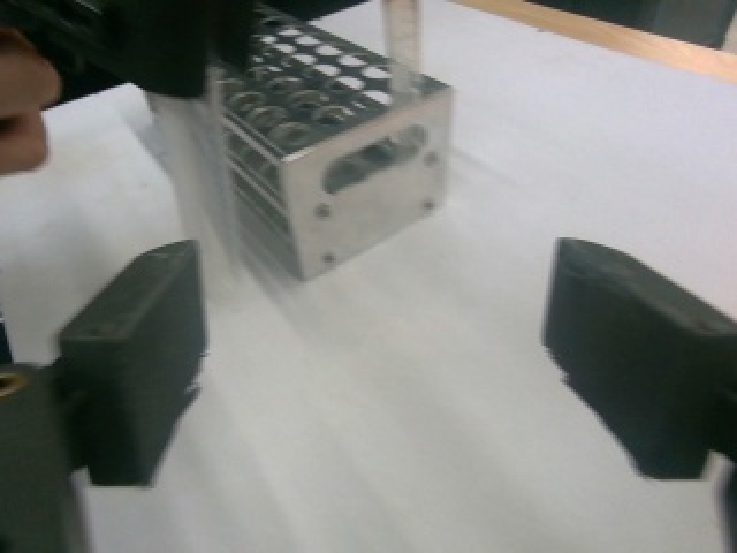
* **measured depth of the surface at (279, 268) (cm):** 27.5
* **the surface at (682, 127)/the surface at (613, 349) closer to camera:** surface at (613, 349)
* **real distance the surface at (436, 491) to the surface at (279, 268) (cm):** 14.3
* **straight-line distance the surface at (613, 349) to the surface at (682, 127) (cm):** 33.2
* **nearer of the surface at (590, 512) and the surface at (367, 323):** surface at (590, 512)
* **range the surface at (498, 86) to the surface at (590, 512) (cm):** 32.8
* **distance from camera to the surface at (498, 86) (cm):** 40.6
